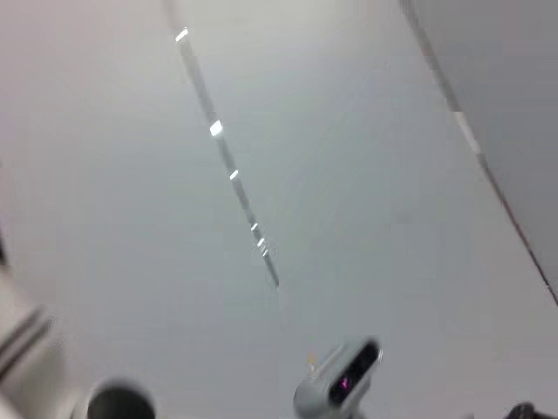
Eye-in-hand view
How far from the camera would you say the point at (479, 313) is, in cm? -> 85.4 centimetres, roughly.
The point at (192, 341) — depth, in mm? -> That's 844 millimetres.
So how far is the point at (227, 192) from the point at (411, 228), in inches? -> It's about 12.5 inches.
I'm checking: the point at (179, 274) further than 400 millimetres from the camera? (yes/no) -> Yes.
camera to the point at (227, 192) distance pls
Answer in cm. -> About 90.0 centimetres.
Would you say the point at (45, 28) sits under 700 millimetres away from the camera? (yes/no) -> No.
